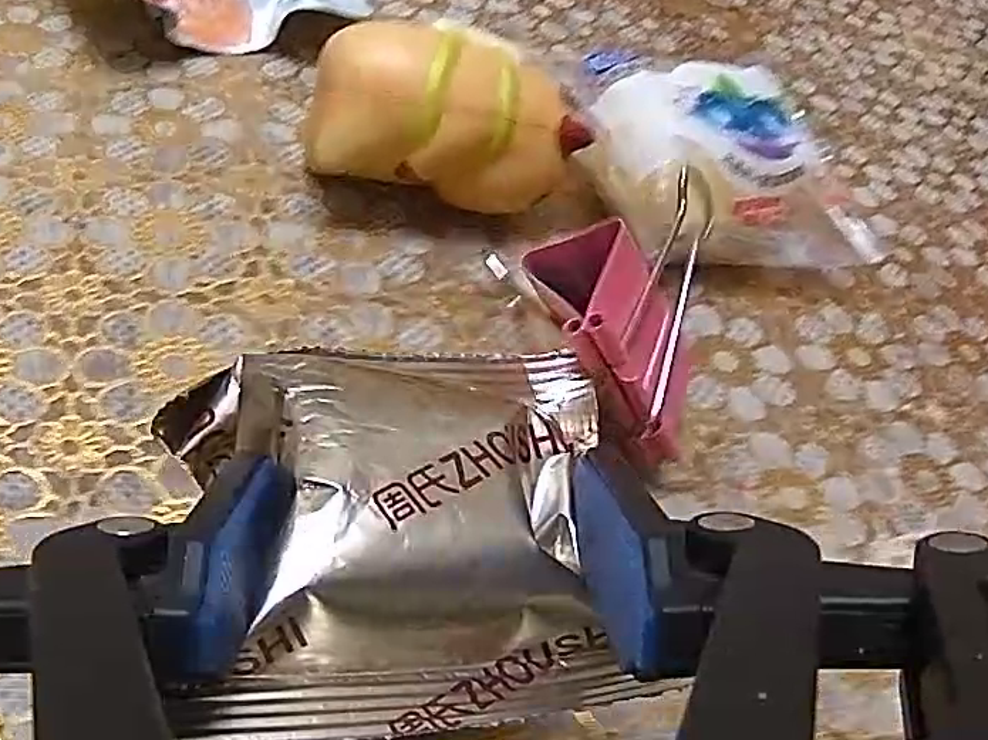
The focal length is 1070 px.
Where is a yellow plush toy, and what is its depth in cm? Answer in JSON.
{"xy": [437, 117], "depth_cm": 27.6}
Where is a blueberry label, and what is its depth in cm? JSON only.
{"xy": [721, 147], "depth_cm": 28.8}
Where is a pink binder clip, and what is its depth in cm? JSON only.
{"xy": [614, 330], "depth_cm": 21.8}
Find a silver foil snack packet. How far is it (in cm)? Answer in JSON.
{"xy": [421, 493], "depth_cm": 13.6}
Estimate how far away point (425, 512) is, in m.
0.134
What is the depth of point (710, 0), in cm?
47.0
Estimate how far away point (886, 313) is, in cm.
31.9
